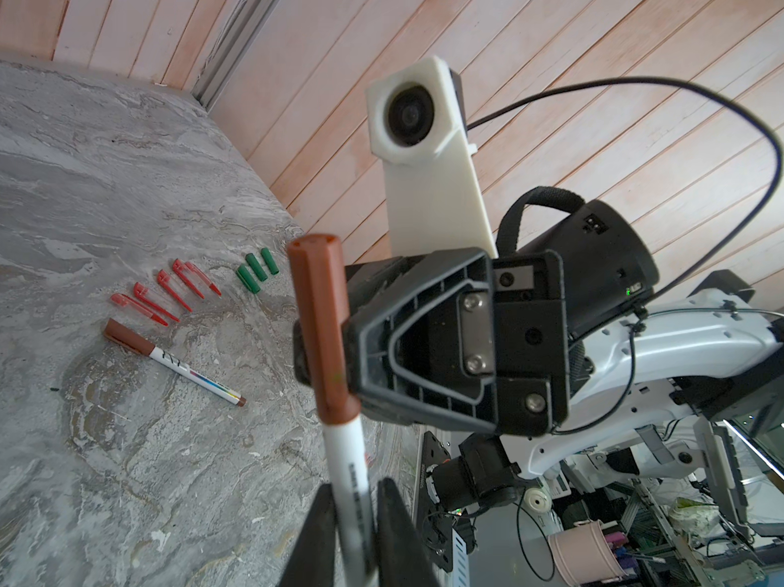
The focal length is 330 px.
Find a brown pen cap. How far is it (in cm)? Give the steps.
Position in the image: (314, 253)
Opposite edges: (312, 234), (339, 423)
Size in the image = √((339 − 312)² + (423 − 234)²) = 191 px
Real size ≈ 4.2 cm
Depth = focal length × real size ÷ size in the image = 330 × 4.2 ÷ 191 = 7.3 cm
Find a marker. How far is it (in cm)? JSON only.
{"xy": [118, 333], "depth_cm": 28.8}
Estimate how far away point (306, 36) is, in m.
0.626
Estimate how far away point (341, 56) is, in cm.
62.7
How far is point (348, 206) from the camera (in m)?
0.730
